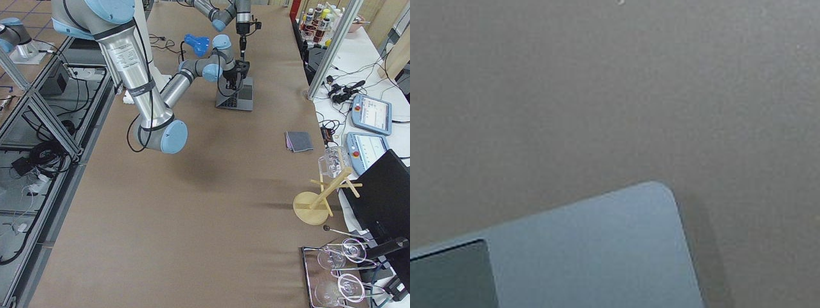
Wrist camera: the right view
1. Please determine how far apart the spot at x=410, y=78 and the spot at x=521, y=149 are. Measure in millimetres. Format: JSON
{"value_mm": 71}
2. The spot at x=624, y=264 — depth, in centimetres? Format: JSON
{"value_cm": 29.3}
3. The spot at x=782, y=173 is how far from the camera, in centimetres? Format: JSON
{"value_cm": 29.7}
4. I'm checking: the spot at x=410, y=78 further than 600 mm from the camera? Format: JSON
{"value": false}
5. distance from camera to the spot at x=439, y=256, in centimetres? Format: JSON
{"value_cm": 31.2}
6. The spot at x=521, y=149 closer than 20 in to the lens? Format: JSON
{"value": true}
